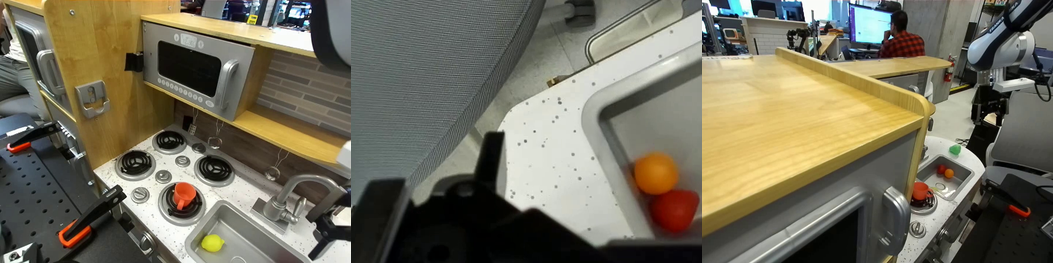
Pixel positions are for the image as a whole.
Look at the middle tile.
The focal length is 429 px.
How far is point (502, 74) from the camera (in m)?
0.514
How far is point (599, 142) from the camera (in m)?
0.376
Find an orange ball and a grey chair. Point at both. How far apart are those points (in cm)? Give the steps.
Orange ball: at (656, 173), depth: about 39.5 cm
Grey chair: at (370, 21), depth: about 49.1 cm
Gap across the image: about 34.2 cm
Depth gap = 49.1 - 39.5 = 9.6 cm
Straight-line distance = sqrt(gap across the image^2 + depth gap^2) = sqrt(34.2^2 + 9.6^2) = 35.5 cm
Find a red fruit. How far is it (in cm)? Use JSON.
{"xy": [675, 210], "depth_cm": 38.6}
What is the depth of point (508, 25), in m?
0.494
